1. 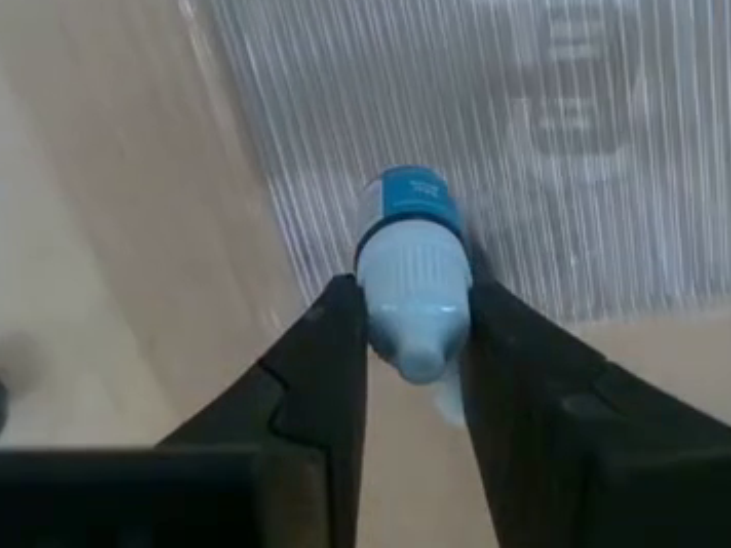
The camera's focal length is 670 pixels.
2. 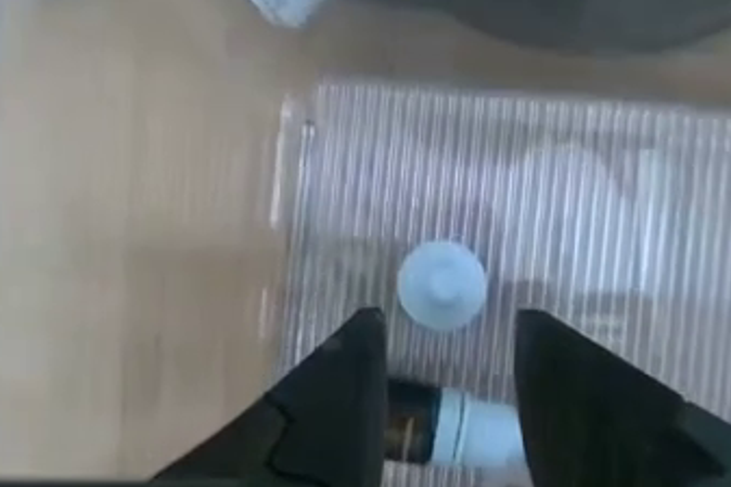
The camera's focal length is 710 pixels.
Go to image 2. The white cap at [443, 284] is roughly 2.1 cm across.
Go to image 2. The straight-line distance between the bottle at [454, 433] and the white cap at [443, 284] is 3.3 cm.
